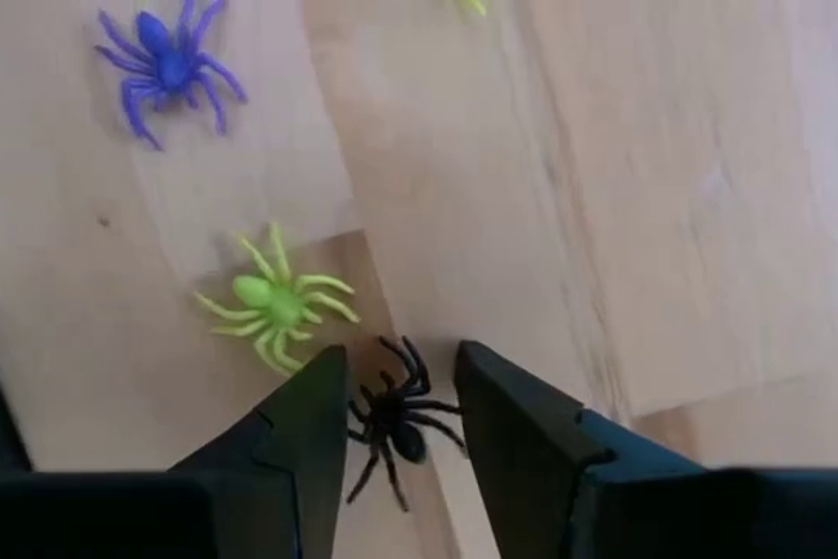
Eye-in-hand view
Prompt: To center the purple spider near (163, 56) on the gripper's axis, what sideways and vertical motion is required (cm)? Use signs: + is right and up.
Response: (-5.2, 6.2)

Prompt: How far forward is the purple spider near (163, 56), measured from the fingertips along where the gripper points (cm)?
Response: 1.5

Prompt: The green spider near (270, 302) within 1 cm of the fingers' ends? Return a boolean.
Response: False

